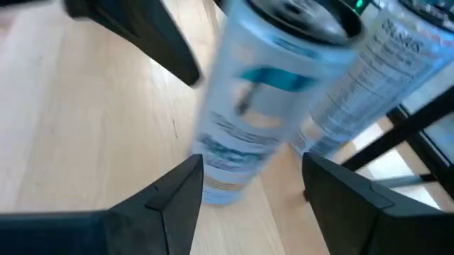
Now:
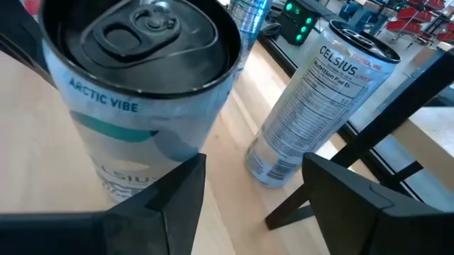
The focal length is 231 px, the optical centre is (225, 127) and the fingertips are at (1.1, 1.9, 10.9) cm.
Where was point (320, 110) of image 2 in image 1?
[374, 87]
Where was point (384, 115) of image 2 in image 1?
[440, 99]
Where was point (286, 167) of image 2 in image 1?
[330, 144]
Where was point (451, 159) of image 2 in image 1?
out of view
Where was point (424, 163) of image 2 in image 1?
out of view
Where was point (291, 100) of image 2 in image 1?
[343, 77]
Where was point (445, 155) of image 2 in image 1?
out of view
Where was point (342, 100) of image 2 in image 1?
[400, 78]
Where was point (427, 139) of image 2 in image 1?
out of view
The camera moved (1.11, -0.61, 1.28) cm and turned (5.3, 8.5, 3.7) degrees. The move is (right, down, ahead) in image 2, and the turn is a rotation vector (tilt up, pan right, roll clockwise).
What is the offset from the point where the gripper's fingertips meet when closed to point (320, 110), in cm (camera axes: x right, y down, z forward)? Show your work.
Match in image 1: (374, 87)
Lens distortion: small
Corrected for the turn = (374, 87) rotated by (-5.3, -8.5, -3.7) degrees = (326, 103)
Shift in y = 103 - 110 = -7 px, too small to triangulate
Depth by eye ~ 17.9 cm
Right of the camera = (x - centre x) * depth / focal length = (320 - 225) * 17.9 / 231 = 7.4 cm
Down from the camera = (y - centre y) * depth / focal length = (110 - 127) * 17.9 / 231 = -1.3 cm
From the fingertips = (right, down, depth) - fingertips = (7.4, -1.3, 17.9) - (1.1, 1.9, 10.9) = (6.3, -3.2, 7.0) cm
Is that point where the fingertips would close? no
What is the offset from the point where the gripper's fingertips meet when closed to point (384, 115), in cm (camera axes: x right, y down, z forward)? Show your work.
Match in image 1: (440, 99)
Lens distortion: small
Corrected for the turn = (440, 99) rotated by (-5.3, -8.5, -3.7) degrees = (381, 111)
Shift in y = 111 - 115 = -4 px, too small to triangulate
Depth by eye ~ 12.1 cm
Right of the camera = (x - centre x) * depth / focal length = (384 - 225) * 12.1 / 231 = 8.3 cm
Down from the camera = (y - centre y) * depth / focal length = (115 - 127) * 12.1 / 231 = -0.6 cm
From the fingertips = (right, down, depth) - fingertips = (8.3, -0.6, 12.1) - (1.1, 1.9, 10.9) = (7.2, -2.5, 1.2) cm
Is that point where the fingertips would close? no
